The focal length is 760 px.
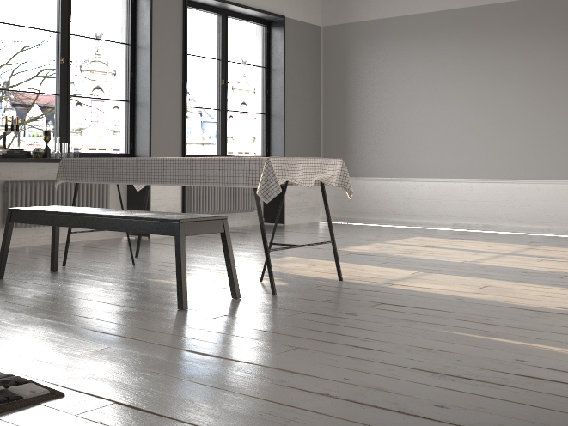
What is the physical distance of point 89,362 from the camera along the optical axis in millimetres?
2875

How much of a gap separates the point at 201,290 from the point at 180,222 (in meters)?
0.70

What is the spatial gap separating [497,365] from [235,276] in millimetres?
1715

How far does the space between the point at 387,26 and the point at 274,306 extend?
6316 mm

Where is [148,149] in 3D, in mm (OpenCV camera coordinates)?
(-1371, -635, 7601)

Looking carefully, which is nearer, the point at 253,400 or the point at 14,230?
the point at 253,400

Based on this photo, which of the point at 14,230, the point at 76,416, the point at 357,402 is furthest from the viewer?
the point at 14,230

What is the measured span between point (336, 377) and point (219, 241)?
4.73 m

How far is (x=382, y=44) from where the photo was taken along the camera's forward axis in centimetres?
958

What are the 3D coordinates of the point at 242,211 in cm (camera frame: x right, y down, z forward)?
(-50, -2, 923)

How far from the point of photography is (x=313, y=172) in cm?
468

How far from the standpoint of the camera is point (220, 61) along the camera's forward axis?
878 cm

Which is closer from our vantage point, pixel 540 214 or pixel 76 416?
pixel 76 416

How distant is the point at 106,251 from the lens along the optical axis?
650cm

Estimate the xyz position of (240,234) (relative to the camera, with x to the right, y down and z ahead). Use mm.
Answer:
(-477, 224, 8280)

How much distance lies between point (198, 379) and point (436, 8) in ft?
24.4

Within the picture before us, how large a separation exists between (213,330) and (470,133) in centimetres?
623

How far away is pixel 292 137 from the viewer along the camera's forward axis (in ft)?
31.7

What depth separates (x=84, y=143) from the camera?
4533 centimetres

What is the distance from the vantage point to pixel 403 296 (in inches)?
173

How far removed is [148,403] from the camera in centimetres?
239

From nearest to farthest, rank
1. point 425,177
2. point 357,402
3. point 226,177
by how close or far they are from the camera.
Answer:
point 357,402 < point 226,177 < point 425,177
